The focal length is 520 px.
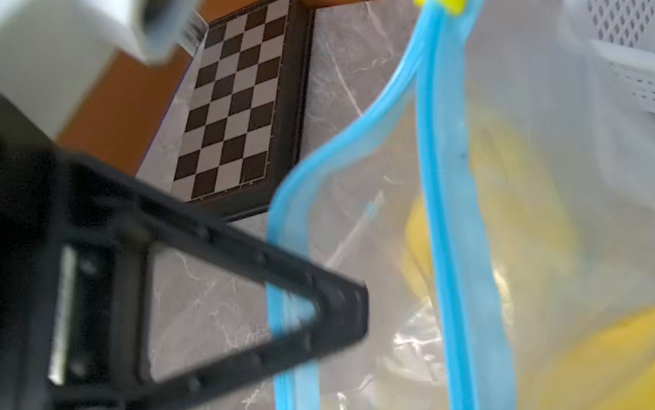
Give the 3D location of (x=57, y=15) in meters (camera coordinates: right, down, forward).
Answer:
(-0.065, -0.043, 0.162)

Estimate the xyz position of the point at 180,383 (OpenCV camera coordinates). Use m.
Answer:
(-0.033, 0.041, 0.132)

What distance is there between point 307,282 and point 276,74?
59.1 cm

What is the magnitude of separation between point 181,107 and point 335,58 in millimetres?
270

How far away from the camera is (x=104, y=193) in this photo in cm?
13.9

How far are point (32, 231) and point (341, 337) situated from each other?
0.072 m

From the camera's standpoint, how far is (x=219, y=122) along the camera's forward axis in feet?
2.391

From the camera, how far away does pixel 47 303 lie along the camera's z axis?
12.9 centimetres

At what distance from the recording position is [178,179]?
2.354 feet

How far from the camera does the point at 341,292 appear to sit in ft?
0.486

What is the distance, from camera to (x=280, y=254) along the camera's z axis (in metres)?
0.146

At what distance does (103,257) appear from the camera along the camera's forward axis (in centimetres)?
13.9

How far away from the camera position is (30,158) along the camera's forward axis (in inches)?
5.11

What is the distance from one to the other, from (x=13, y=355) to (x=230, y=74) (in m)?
0.673

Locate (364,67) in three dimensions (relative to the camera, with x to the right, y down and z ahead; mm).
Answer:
(54, -159, 691)

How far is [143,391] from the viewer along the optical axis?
5.15 inches

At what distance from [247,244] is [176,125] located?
29.46 inches
